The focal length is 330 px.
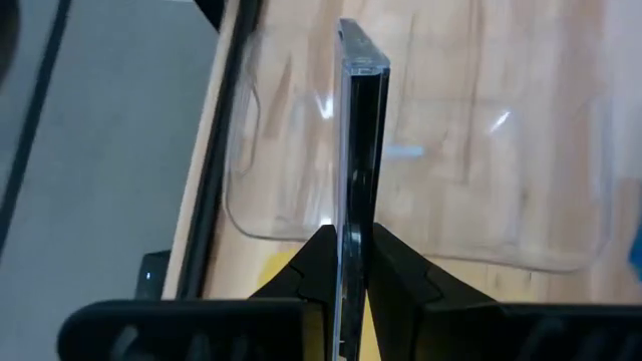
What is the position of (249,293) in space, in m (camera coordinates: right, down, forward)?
(-0.075, 0.111, 0.328)

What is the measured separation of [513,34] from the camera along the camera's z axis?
326 millimetres

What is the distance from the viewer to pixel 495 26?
330 mm

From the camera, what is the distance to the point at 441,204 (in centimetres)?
31.2

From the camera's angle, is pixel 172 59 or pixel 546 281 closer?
pixel 546 281

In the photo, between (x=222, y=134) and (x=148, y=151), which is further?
(x=148, y=151)

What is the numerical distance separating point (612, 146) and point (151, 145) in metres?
1.350

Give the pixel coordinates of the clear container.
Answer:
[482, 150]

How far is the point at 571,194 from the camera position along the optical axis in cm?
29.6

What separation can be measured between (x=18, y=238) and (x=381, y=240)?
1.728 meters

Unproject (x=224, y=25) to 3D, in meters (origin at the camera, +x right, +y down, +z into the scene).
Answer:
(-0.112, -0.179, 0.365)

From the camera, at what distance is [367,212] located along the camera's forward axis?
0.083 meters

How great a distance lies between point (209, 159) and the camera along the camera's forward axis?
34.4cm

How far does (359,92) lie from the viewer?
69 mm

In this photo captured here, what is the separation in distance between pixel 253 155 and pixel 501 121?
25.3 centimetres

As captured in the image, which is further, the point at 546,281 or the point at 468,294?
the point at 546,281

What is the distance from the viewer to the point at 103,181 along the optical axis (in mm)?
1268

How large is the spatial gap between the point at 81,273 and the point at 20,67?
0.974 m
